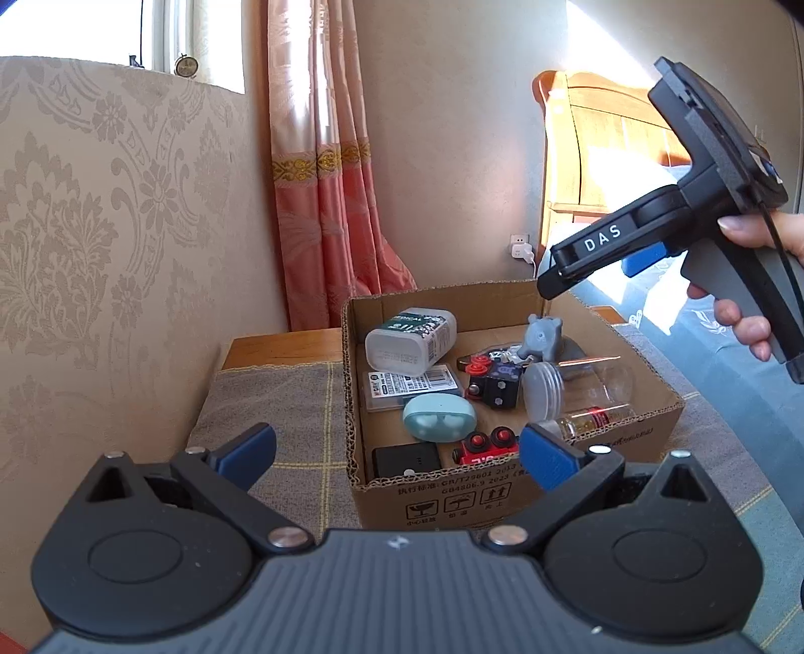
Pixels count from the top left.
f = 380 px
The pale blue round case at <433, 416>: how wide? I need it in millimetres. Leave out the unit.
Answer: 58
